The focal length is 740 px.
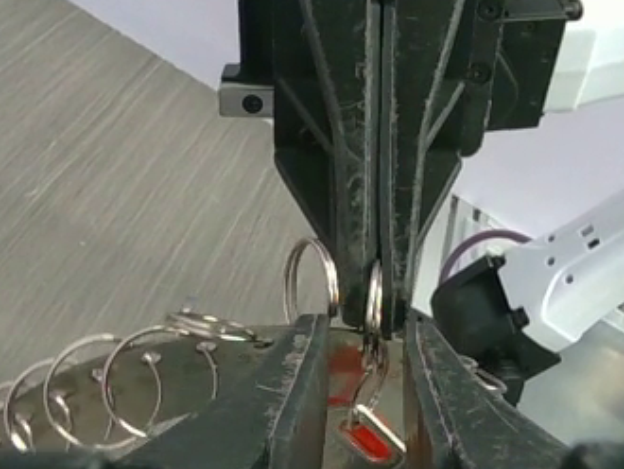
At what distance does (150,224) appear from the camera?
0.591 meters

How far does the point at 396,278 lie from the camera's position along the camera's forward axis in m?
0.150

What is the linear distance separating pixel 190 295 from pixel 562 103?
33.3 cm

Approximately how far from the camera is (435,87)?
0.159 meters

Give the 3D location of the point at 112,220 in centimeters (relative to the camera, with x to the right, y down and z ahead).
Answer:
(-15.0, -1.1, 57.5)

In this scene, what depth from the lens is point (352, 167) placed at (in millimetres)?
154

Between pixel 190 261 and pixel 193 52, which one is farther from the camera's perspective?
pixel 193 52

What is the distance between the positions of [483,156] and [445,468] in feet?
2.459

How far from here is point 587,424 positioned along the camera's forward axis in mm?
677

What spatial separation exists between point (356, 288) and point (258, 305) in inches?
17.40

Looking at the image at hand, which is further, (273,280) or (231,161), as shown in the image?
(231,161)

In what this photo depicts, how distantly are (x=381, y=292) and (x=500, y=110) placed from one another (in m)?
0.171

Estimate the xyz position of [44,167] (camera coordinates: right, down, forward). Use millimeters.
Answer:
(-201, -51, 578)

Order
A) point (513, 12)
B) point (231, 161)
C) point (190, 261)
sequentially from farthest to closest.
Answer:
1. point (231, 161)
2. point (190, 261)
3. point (513, 12)

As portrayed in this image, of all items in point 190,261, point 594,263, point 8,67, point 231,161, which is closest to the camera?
point 594,263

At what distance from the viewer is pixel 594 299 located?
446 millimetres

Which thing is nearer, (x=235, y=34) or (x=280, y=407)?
(x=280, y=407)

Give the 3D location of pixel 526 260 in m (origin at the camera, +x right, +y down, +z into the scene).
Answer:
(0.140, 0.017, 0.472)

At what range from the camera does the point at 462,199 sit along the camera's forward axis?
83.7cm

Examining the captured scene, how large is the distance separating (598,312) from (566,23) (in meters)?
0.231

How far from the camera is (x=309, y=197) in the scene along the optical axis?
193mm

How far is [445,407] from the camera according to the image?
3.68 inches

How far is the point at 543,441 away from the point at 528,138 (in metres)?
0.725
